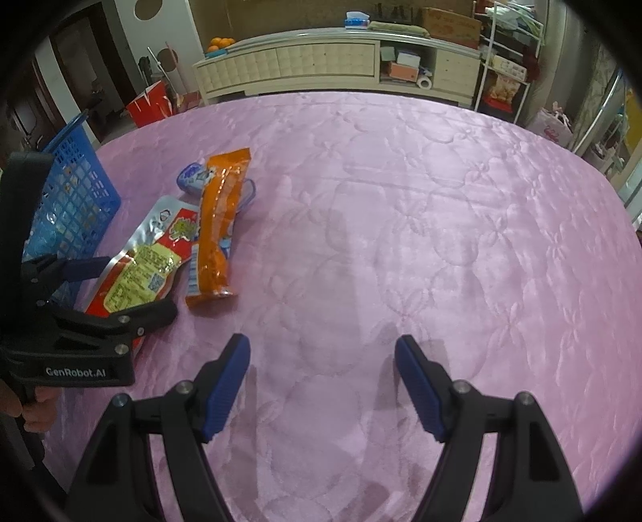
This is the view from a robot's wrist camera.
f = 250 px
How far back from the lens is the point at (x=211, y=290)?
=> ~13.3 cm
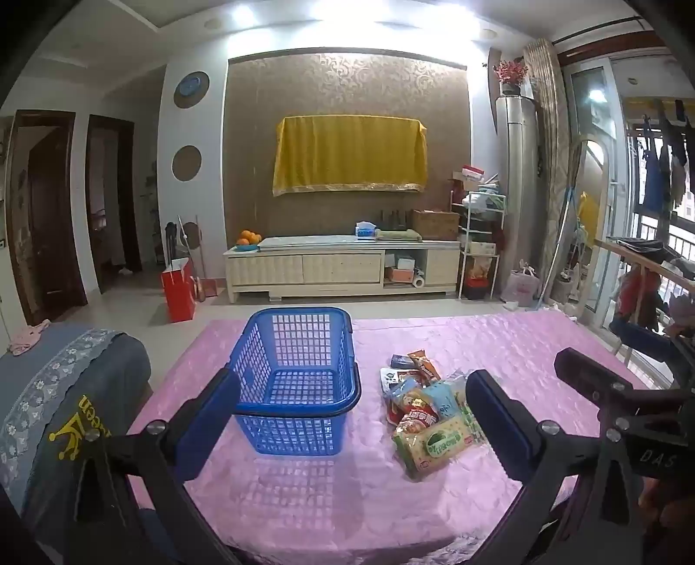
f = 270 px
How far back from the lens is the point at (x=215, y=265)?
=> ~208.6 cm
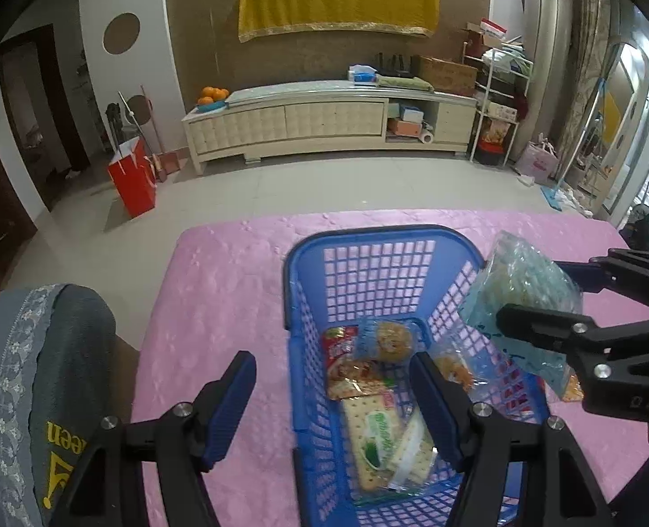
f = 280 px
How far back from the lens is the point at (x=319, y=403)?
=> ~22.6 cm
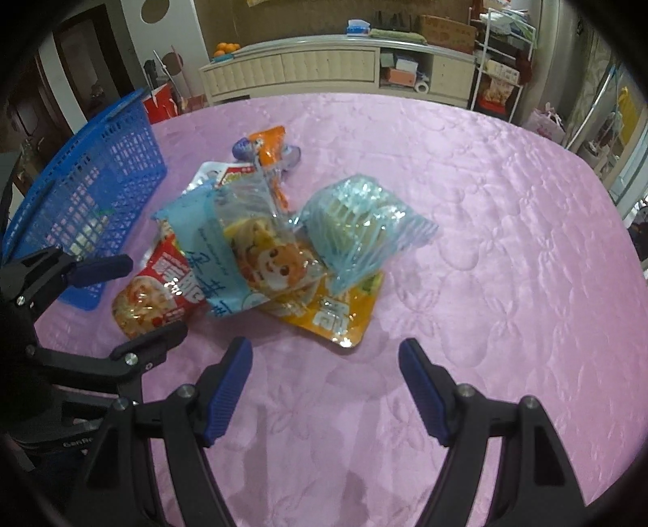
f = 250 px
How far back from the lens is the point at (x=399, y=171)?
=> ~22.4 cm
